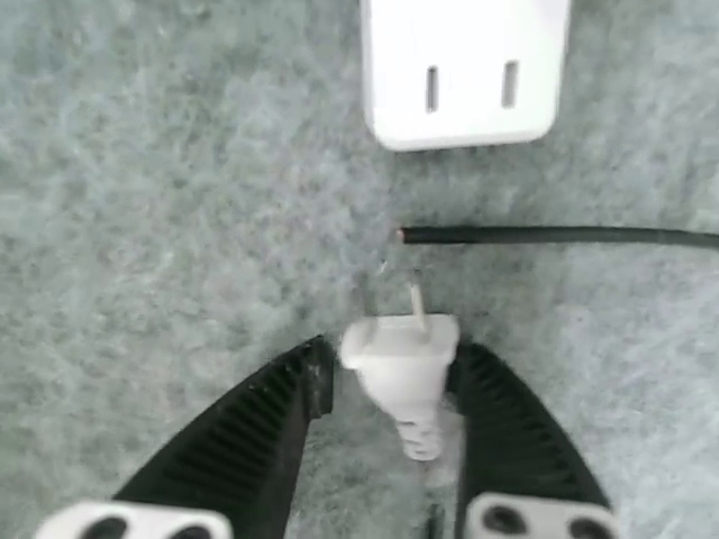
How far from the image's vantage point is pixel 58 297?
0.106m

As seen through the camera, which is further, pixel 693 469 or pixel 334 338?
pixel 693 469

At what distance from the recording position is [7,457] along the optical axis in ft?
0.399

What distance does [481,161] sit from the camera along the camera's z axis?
4.09 inches

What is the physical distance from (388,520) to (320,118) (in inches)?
4.52

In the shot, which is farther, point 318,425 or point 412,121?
point 318,425

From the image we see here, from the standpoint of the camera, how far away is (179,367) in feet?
0.383

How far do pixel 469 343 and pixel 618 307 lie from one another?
38 mm

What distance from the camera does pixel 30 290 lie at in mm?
105

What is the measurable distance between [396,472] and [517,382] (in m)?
0.052

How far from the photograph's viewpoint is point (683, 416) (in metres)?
0.144

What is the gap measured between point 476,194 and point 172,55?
0.064 meters

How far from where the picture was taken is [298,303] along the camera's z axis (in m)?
0.113

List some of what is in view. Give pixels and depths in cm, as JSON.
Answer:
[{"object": "small white two-prong plug", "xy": [401, 362], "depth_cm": 10.9}, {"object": "white outlet socket", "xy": [461, 70], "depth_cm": 7.7}]

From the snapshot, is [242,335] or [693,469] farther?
[693,469]

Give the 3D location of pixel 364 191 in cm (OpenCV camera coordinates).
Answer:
(-0.1, -1.6, 10.4)

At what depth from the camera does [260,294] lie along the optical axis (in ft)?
0.365

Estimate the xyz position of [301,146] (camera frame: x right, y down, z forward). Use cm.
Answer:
(-1.3, -2.4, 9.9)
